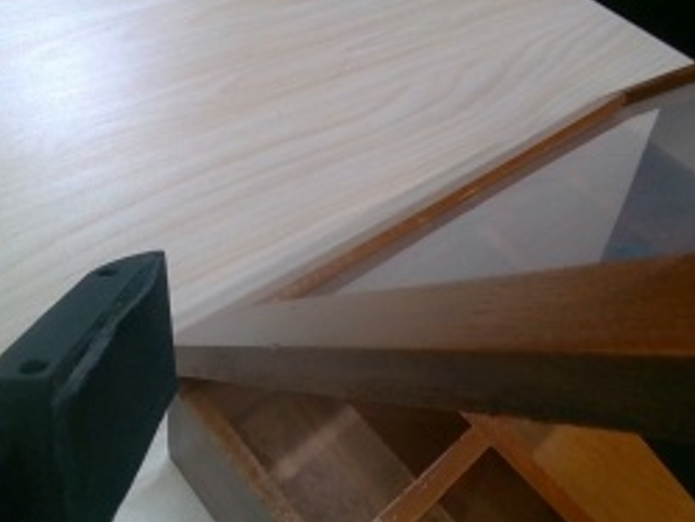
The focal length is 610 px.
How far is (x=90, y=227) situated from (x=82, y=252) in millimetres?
14

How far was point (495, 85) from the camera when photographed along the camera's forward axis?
0.41 metres

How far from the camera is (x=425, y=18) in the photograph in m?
0.45

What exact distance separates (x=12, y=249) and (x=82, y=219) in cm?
3.1

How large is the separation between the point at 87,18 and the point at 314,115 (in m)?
0.15

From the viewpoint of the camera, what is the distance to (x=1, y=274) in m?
0.23

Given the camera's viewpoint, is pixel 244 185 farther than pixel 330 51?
No

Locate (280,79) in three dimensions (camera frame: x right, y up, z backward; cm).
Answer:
(-4.0, 10.8, -35.6)

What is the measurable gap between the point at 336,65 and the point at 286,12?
0.210 ft

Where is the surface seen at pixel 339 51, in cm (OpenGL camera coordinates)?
(-0.6, 13.7, -39.2)

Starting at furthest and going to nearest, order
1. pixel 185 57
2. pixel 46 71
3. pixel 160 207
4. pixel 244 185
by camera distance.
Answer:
pixel 185 57 > pixel 46 71 > pixel 244 185 > pixel 160 207

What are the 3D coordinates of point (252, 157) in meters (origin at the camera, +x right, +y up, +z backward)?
(-0.049, 0.053, -0.307)

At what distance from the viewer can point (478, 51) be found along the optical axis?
1.428ft

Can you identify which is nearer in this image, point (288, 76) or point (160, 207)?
point (160, 207)

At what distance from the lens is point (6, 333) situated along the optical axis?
0.716ft

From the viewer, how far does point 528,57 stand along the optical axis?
1.466 feet

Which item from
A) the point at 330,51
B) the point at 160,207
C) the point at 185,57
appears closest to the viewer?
the point at 160,207

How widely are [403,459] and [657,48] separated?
0.45 meters

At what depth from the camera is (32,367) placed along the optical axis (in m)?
0.07

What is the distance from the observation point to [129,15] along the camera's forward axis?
36.4 cm

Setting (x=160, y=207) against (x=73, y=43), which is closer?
(x=160, y=207)

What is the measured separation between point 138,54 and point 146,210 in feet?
0.40

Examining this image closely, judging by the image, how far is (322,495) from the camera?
205 millimetres
